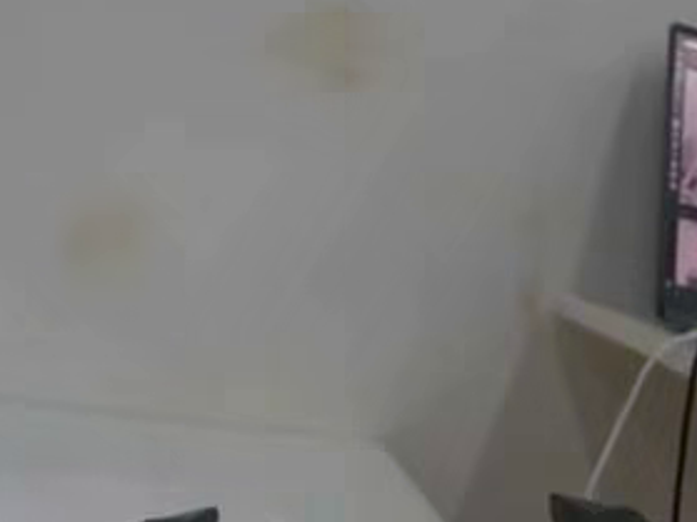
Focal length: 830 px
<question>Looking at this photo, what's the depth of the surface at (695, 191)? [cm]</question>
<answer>About 73.3 cm.</answer>
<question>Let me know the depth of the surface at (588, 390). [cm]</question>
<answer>About 81.7 cm.</answer>
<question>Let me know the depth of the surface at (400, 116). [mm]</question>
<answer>About 729 mm.</answer>
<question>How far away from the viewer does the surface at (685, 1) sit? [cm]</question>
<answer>About 80.4 cm.</answer>
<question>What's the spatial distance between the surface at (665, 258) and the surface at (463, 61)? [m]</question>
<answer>About 0.246 m.</answer>
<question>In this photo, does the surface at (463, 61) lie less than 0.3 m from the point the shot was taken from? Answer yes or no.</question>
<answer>No.</answer>
